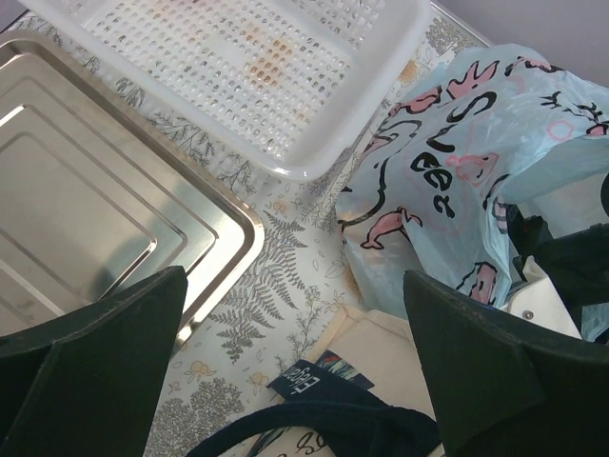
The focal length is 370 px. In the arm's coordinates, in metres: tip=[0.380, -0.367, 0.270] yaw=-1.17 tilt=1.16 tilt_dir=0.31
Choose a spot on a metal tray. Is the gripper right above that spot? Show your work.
Metal tray: at (95, 219)
Spot straight below the gripper: (247, 313)
Offset right in the image ≈ -0.154 m
Offset up in the image ≈ 0.087 m
Image right, in the arm's axes = (cos(yaw), sin(yaw)) = (cos(-1.17), sin(-1.17)) = (0.390, -0.921)
Image up, in the arm's axes = (-sin(yaw), cos(yaw)) = (0.921, 0.390)
Move = offset right × image right + offset up × image up = -0.154 × (0.390, -0.921) + 0.087 × (0.921, 0.390) = (0.020, 0.176) m
New position = tip + move = (0.380, -0.367) + (0.020, 0.176) = (0.400, -0.191) m
Distance to move = √(0.020² + 0.176²) = 0.177 m
Lined up (within 0.02 m)? 0.177 ≥ 0.02, so no
